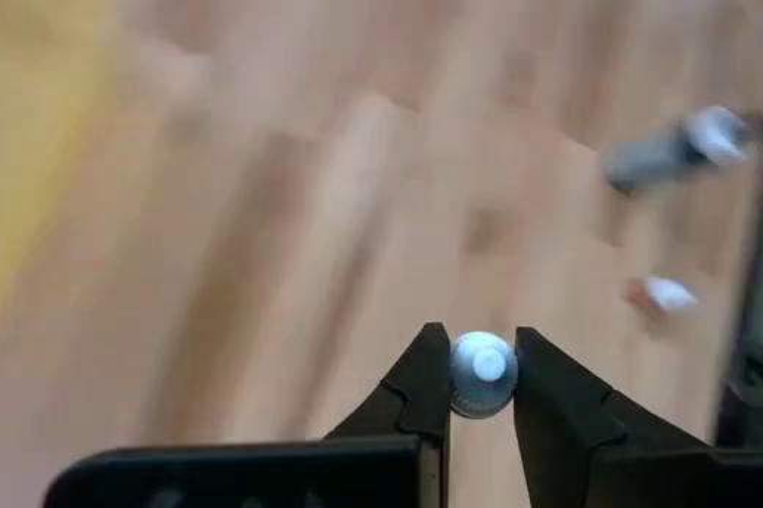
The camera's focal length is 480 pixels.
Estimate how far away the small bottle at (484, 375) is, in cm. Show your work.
Physical span ≈ 1.6 cm
Opposite edges: (484, 333), (484, 417)
Apparent span = 417 - 333 = 84 px
Distance = focal length × physical span / apparent span = 480 × 1.6 / 84 = 9.1 cm
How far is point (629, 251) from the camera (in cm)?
37.6
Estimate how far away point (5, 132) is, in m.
0.230
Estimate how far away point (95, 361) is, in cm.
23.4
